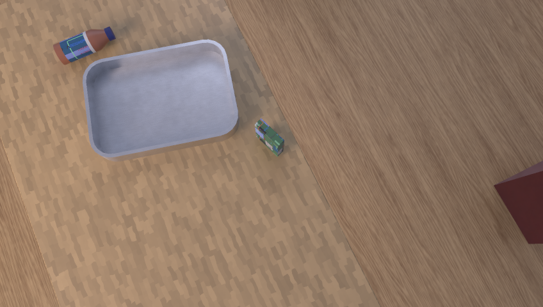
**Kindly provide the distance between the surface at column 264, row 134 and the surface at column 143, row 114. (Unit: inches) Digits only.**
11.7

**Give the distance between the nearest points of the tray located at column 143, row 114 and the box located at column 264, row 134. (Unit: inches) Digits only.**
1.8

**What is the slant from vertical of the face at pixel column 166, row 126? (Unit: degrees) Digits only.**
90

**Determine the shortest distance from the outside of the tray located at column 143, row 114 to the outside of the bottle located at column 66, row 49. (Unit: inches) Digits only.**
1.4

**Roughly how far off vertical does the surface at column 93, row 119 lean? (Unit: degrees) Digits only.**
1

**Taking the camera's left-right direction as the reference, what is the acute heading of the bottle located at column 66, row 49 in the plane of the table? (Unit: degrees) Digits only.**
25

